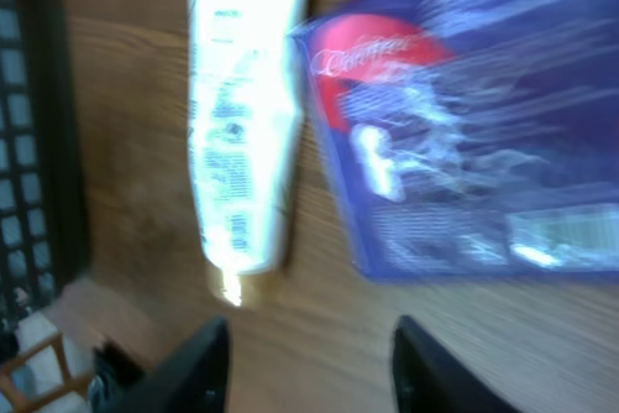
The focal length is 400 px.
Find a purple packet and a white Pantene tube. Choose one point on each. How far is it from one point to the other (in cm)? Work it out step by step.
Purple packet: at (503, 119), depth: about 12.8 cm
White Pantene tube: at (247, 4), depth: about 20.2 cm
Difference across the image: about 11.8 cm
Depth difference = 20.2 - 12.8 = 7.4 cm
Distance = sqrt(difference across the image^2 + depth difference^2) = sqrt(11.8^2 + 7.4^2) = 13.9 cm
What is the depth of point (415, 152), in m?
0.15
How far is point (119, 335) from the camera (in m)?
0.46
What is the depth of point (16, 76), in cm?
34.1
